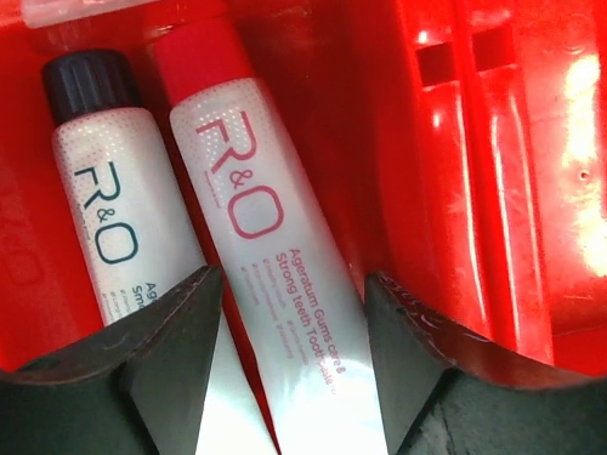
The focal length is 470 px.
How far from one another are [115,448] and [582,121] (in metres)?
0.170

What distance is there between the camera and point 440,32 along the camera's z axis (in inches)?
3.29

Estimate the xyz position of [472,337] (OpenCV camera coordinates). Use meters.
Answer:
(0.031, 0.020, 0.088)

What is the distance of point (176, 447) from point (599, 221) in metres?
0.163

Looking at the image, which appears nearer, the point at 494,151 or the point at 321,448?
the point at 494,151

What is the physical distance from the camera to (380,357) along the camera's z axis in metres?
0.114

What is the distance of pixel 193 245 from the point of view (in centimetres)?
14.2

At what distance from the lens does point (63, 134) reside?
135 millimetres

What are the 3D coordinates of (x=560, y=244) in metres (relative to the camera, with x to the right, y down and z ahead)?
(0.096, 0.006, 0.178)

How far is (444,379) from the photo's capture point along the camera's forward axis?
67 mm

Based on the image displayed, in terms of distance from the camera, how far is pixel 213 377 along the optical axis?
143mm

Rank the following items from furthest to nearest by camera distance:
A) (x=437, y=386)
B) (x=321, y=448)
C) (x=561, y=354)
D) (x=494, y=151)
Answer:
(x=561, y=354) → (x=321, y=448) → (x=494, y=151) → (x=437, y=386)

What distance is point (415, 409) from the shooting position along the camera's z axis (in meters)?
0.078

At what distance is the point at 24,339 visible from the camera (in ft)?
0.385

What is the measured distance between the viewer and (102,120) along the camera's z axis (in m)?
0.132

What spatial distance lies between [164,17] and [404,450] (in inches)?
4.41

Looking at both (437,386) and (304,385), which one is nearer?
(437,386)

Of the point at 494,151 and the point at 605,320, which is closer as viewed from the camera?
the point at 494,151

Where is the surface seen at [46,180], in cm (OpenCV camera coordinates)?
(-7.6, -1.4, 13.7)

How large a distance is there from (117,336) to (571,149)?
0.158 m

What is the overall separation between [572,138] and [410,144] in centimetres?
10.0

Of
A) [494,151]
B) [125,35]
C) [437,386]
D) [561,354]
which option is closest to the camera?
[437,386]

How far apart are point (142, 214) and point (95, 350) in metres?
0.061
